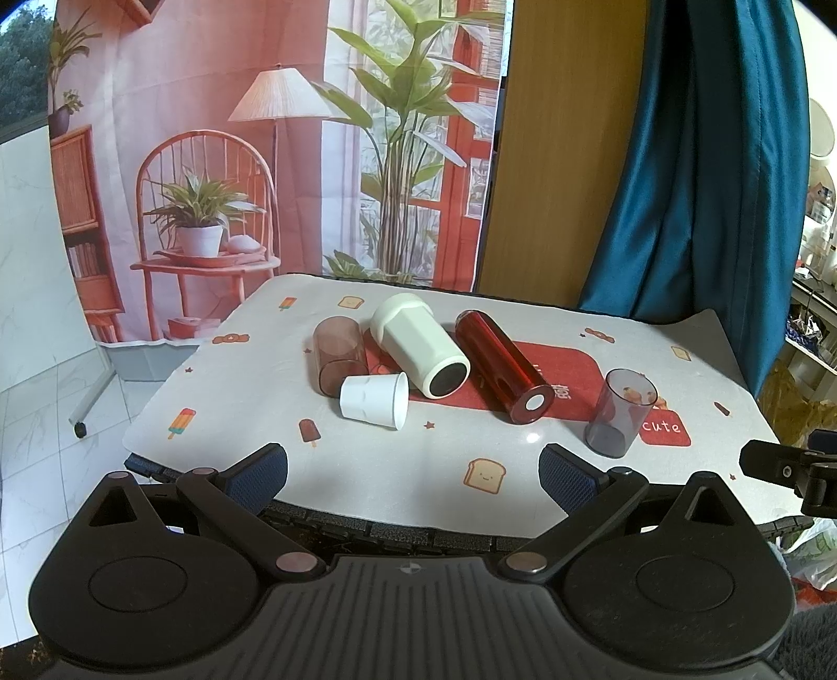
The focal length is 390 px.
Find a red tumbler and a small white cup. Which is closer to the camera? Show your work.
Red tumbler: pixel (503, 373), depth: about 48.1 cm
Small white cup: pixel (375, 401), depth: about 41.9 cm
Depths: 41.9 < 48.1
Closer to the camera: small white cup
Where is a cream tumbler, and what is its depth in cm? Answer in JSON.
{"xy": [421, 350], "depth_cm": 47.4}
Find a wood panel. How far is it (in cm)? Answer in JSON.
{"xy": [550, 156], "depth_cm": 69.6}
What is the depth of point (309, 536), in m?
0.34
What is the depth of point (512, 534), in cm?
34.2
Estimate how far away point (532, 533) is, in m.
0.34
